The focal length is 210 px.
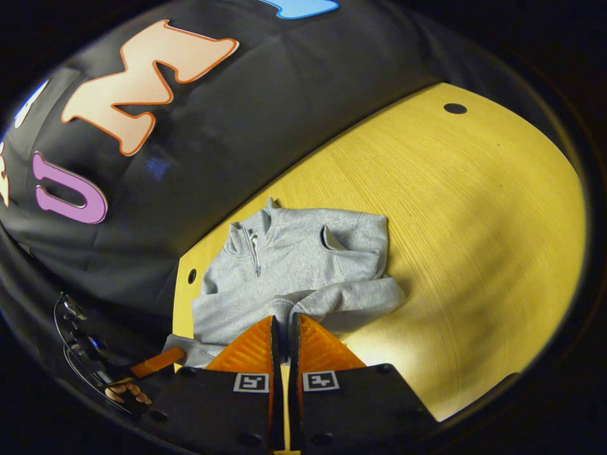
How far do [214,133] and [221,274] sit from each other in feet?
1.162

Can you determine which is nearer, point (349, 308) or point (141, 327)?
point (349, 308)

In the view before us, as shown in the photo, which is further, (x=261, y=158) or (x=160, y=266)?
(x=160, y=266)

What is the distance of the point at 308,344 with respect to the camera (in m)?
0.097

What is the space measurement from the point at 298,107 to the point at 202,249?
513 millimetres

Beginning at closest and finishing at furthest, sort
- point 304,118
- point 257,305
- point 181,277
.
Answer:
point 257,305, point 304,118, point 181,277

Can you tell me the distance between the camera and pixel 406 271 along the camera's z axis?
0.229m

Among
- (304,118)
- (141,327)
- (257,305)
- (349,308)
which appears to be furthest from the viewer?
(141,327)

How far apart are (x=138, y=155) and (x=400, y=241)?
54.8cm

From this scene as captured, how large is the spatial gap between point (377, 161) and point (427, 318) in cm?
30.4

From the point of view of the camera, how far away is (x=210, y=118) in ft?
1.080

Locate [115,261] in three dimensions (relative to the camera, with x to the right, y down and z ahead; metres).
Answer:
(-0.656, 0.131, 0.472)

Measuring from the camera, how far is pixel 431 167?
0.269 metres

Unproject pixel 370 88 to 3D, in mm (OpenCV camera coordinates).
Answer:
(161, -353, 335)

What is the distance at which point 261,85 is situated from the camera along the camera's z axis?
0.303 meters

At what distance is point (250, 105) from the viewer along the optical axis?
0.332m

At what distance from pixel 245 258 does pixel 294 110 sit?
1.209 feet

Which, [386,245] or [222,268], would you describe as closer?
[386,245]

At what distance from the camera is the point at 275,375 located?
0.068 metres

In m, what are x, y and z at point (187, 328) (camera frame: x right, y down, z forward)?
(-0.332, 0.337, 0.451)

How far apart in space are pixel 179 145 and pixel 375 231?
0.429 meters

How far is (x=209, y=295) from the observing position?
379 mm

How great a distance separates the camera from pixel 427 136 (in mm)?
296
